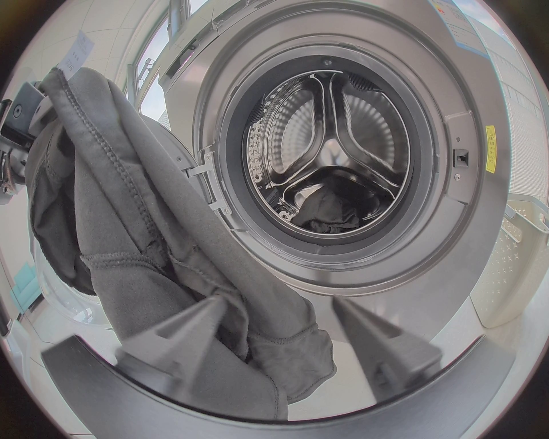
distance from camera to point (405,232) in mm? 154 millimeters.
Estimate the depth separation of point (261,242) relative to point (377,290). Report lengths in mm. 88 millimeters.
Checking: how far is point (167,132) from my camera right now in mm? 205 millimeters.
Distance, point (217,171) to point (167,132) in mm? 120 millimeters.
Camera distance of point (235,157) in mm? 262 millimeters.
